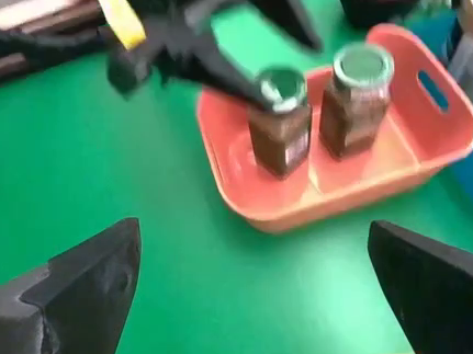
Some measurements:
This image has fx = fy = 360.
[request] Would tapping the jar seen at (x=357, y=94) from the left move it closer to the middle of the image?
[reply] no
[request] Is a small rightward camera yaw a good way to centre the jar?
[reply] yes
[request] Pulling the pink tray seen at (x=428, y=136) toward the side edge of the photo it's closest to: right or left?
[reply] right
[request] Would a gripper entering from the right border of the photo reach the pink tray seen at (x=428, y=136) sooner than one entering from the left border?
[reply] yes
